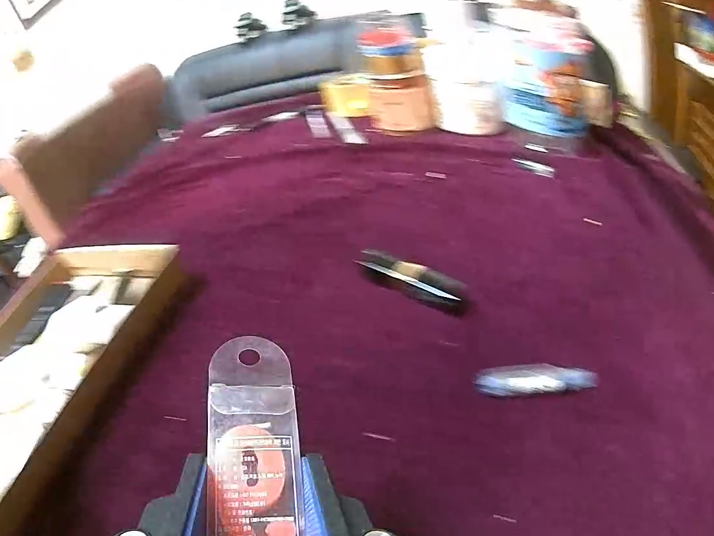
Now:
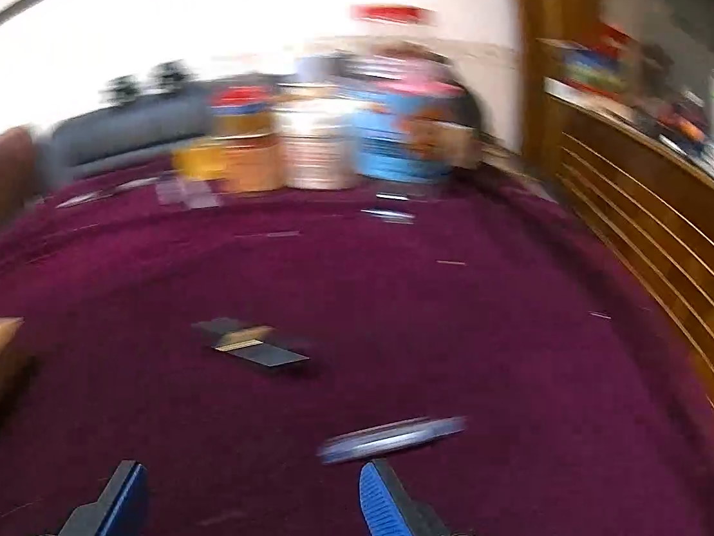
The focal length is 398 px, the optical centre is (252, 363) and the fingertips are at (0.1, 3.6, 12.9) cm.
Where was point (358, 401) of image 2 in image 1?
[508, 342]
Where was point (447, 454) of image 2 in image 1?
[577, 406]
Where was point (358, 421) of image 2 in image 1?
[508, 361]
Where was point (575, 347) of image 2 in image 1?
[695, 324]
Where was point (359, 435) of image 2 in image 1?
[508, 374]
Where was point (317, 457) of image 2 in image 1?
[471, 389]
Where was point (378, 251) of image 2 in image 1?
[523, 200]
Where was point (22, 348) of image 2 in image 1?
[179, 272]
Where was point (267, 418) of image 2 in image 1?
[425, 348]
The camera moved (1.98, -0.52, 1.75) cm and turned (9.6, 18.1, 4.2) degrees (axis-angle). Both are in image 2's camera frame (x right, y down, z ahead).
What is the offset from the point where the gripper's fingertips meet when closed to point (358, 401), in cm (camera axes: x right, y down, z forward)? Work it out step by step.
In image 1: (508, 342)
Lens distortion: too large to triangulate
Depth ≈ 21.8 cm
Right of the camera = (x - centre x) × depth / focal length = (358 - 252) × 21.8 / 398 = 5.8 cm
Down from the camera = (y - centre y) × depth / focal length = (401 - 363) × 21.8 / 398 = 2.1 cm
From the fingertips = (right, down, depth) - fingertips = (5.8, 2.1, 21.8) - (0.1, 3.6, 12.9) = (5.7, -1.5, 8.9) cm
Between the fingers? no
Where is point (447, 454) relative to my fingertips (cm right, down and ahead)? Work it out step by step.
In image 1: (577, 406)
Lens distortion: too large to triangulate
Depth ≈ 18.3 cm
Right of the camera ≈ 10.0 cm
Down from the camera ≈ 4.7 cm
From the fingertips = (right, down, depth) - fingertips = (10.0, 4.7, 18.3) - (0.1, 3.6, 12.9) = (9.9, 1.1, 5.4) cm
Between the fingers? no
